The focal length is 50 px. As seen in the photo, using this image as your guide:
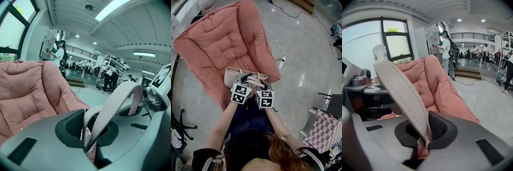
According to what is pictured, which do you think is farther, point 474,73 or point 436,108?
point 474,73

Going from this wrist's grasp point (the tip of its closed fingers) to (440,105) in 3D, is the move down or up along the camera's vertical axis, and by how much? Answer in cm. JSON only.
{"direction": "down", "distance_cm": 9.3}

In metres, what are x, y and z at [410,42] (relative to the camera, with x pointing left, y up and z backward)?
(0.626, 1.587, -1.519)

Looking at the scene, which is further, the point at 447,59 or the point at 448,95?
the point at 447,59

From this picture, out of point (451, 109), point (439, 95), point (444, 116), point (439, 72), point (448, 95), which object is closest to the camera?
point (444, 116)

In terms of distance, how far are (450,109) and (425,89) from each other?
298mm

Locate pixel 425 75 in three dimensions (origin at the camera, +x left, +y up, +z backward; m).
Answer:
(0.019, 0.107, -0.524)

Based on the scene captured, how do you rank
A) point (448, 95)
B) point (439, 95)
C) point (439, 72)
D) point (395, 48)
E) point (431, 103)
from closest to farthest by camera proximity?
point (448, 95), point (439, 95), point (439, 72), point (431, 103), point (395, 48)

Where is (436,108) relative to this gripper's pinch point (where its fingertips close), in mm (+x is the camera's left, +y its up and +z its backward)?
(-90, -156, -328)

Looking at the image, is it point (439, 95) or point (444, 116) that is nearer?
point (444, 116)

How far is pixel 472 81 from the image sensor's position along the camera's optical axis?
1433 mm

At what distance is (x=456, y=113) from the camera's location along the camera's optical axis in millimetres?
231

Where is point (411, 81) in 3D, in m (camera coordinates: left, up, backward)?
(0.167, 0.047, -0.507)

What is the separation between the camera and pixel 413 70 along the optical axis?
48.5cm

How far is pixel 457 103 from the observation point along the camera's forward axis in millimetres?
266

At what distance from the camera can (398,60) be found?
1.51m

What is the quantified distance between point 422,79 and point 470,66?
302.6cm

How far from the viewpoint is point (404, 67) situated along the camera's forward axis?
1.548 feet

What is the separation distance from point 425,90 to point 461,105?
1.123 feet

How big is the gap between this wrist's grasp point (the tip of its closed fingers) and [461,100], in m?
0.28

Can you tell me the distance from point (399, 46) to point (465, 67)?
292.6 cm

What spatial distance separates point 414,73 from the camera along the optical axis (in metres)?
0.49

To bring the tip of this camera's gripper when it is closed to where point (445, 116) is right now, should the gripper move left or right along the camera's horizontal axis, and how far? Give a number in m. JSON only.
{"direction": "right", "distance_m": 0.039}

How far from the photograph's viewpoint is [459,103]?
260 mm

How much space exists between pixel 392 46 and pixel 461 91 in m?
2.37

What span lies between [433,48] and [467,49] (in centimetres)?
384.1

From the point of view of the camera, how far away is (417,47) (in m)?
1.50
